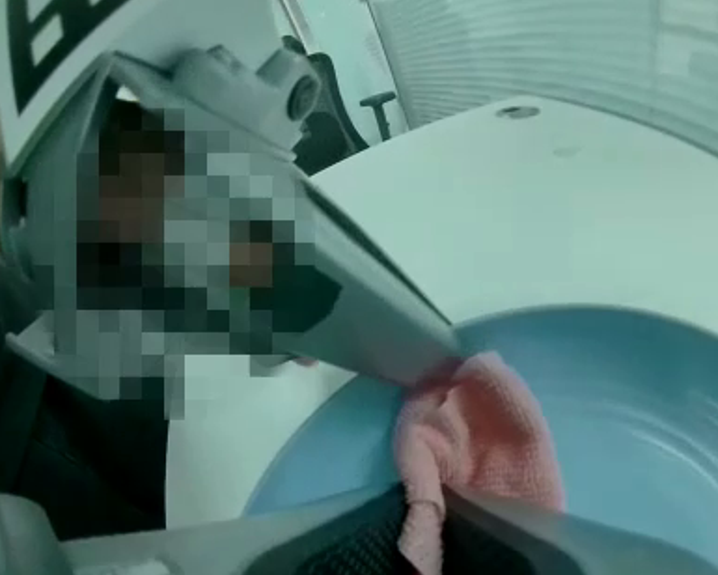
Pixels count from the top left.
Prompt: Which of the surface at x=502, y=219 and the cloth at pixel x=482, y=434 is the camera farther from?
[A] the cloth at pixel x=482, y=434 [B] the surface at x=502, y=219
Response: [B] the surface at x=502, y=219

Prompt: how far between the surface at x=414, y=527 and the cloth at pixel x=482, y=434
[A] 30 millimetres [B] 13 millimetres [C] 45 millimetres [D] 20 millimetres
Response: [C] 45 millimetres

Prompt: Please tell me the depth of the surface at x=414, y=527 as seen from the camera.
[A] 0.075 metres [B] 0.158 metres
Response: [A] 0.075 metres

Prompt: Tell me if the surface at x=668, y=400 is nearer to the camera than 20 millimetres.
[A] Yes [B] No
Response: [B] No

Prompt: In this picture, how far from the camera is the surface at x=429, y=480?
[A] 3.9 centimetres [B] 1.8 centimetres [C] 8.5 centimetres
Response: [C] 8.5 centimetres

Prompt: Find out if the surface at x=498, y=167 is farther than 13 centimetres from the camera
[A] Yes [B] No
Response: [A] Yes

